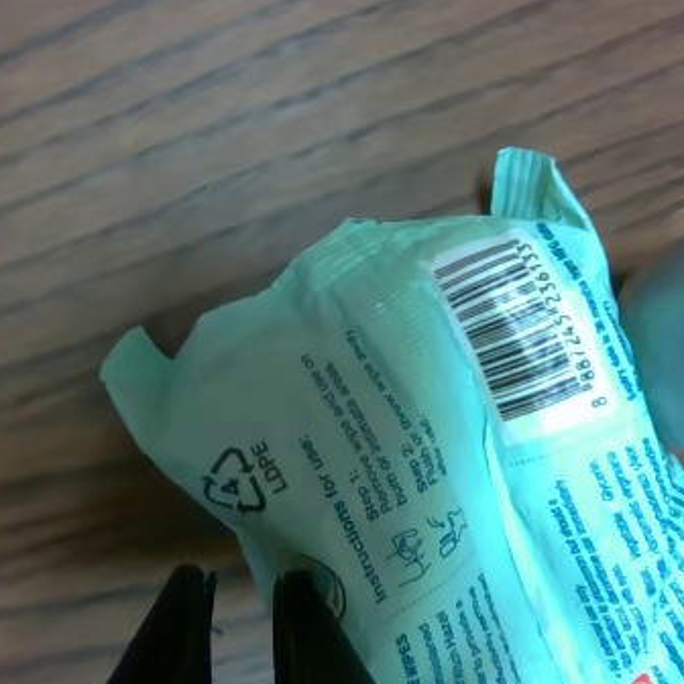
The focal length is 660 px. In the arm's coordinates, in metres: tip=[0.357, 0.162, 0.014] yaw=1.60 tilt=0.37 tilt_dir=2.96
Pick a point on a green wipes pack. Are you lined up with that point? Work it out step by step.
Green wipes pack: pixel (511, 505)
Going straight down, the gripper lands at: (252, 551)
Gap right in the image: about 0.032 m
Gap up in the image: about 0.018 m
Image right, in the arm's axes = (cos(yaw), sin(yaw)) = (cos(1.60), sin(1.60)) = (-0.029, 1.000)
Image up, in the arm's axes = (-sin(yaw), cos(yaw)) = (-1.000, -0.029)
Move = gap right * image right + gap up * image up = 0.032 * (-0.029, 1.000) + 0.018 * (-1.000, -0.029) = (-0.019, 0.031) m
New position = tip + move = (0.357, 0.162) + (-0.019, 0.031) = (0.338, 0.193) m
Distance to move = sqrt((-0.019)^2 + 0.031^2) = 0.036 m
Lined up (within 0.02 m)? 0.036 >= 0.02, so no
